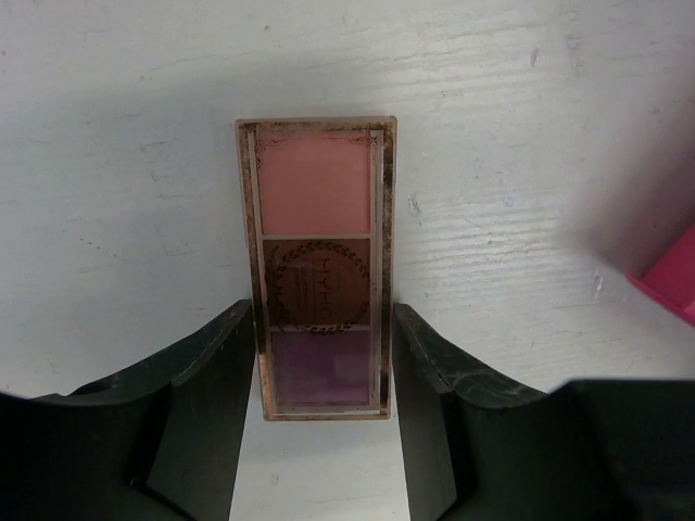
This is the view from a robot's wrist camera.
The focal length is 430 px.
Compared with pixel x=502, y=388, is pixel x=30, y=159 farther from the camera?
yes
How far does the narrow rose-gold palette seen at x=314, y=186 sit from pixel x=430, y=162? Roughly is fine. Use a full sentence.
Going straight from pixel x=430, y=162 to the narrow rose-gold palette seen at x=314, y=186 covers 4 cm.
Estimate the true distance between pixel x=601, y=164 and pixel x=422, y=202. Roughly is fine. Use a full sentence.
The Euclidean distance from pixel x=601, y=164 to pixel x=422, y=202 measures 6 cm.
